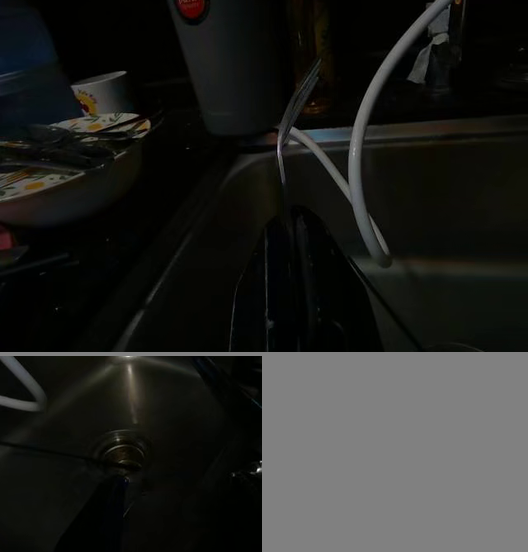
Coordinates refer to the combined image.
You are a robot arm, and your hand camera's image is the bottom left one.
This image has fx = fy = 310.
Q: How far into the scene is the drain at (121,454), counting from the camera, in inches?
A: 17in
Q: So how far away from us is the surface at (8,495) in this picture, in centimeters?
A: 40cm
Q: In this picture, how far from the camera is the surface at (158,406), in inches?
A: 19in
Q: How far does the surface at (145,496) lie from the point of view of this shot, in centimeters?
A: 39cm
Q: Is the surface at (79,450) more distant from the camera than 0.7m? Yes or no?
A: No
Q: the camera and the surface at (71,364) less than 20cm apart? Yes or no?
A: No
